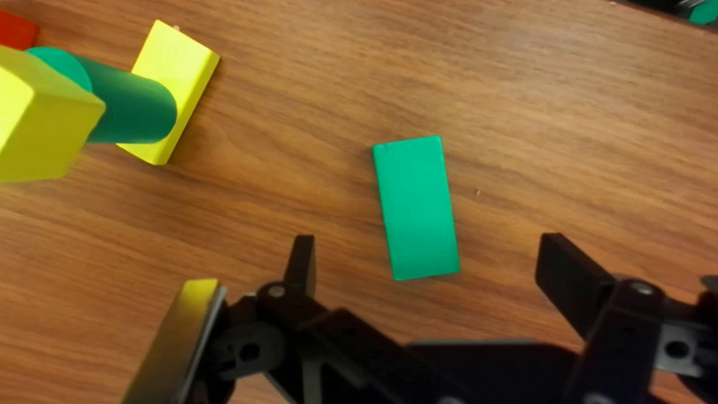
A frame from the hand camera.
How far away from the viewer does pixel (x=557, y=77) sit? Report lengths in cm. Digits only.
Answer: 19.4
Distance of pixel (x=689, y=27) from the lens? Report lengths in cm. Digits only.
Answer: 19.1
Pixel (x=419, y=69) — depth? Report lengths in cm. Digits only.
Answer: 19.6
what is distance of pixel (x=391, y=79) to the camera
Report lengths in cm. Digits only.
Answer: 19.7
